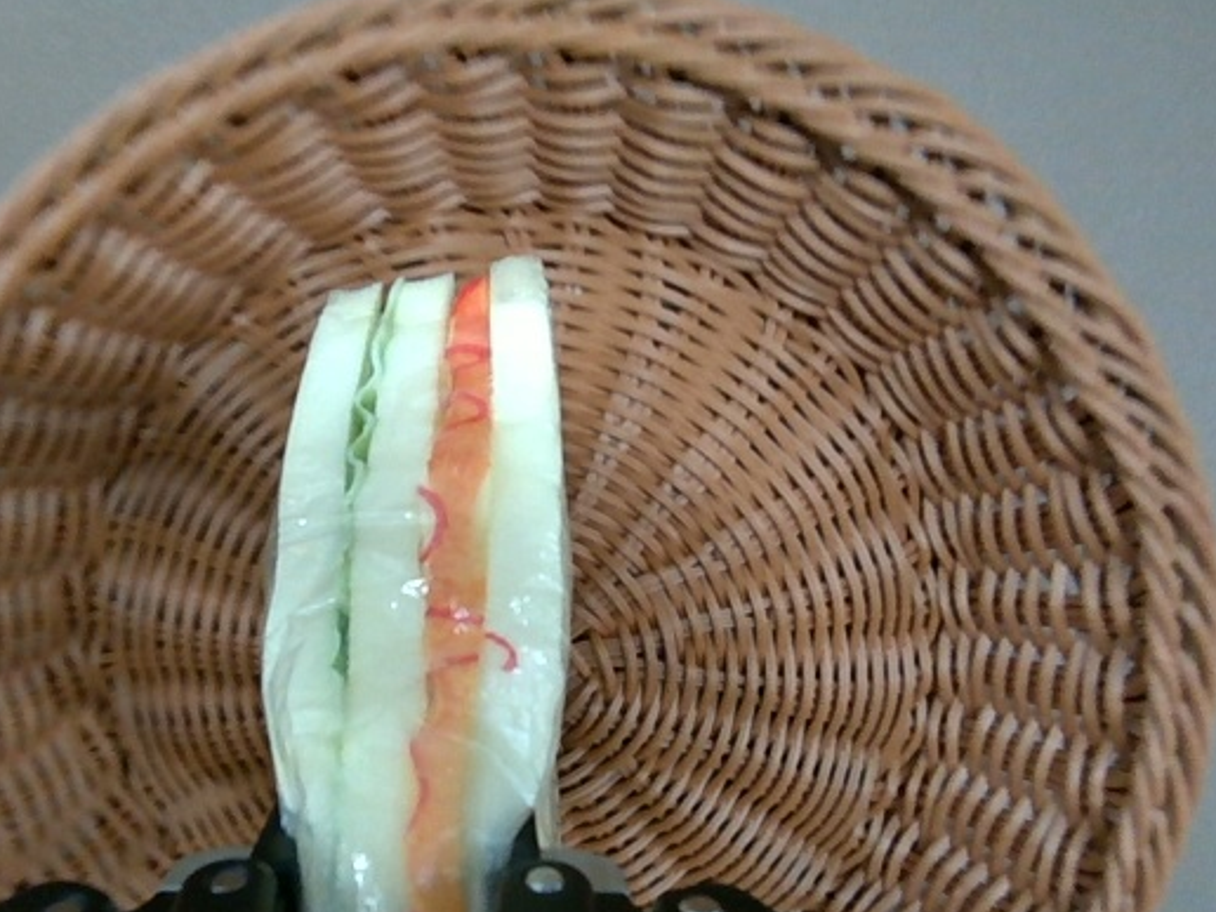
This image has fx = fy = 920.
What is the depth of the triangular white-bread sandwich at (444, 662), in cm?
14.8
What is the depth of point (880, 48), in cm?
22.2
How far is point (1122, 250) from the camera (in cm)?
22.9
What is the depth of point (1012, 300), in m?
0.179
